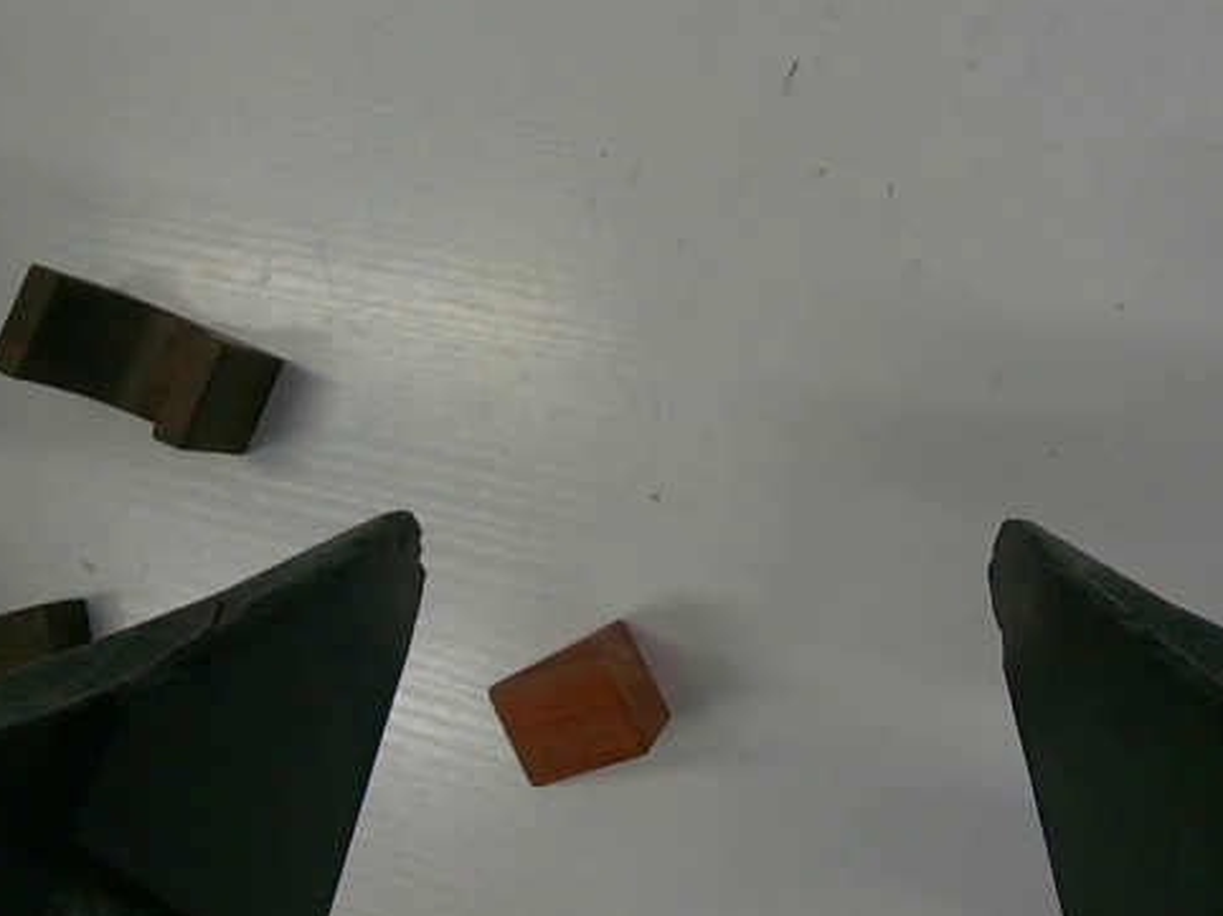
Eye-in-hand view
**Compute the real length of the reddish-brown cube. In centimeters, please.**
I make the reddish-brown cube about 4.2 centimetres.

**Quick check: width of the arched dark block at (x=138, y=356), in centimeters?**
Something like 2.9 centimetres.

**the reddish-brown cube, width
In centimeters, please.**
Just about 2.9 centimetres.

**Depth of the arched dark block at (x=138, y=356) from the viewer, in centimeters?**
26.7 centimetres or so.

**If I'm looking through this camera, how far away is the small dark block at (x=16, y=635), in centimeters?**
I'd estimate 26.5 centimetres.

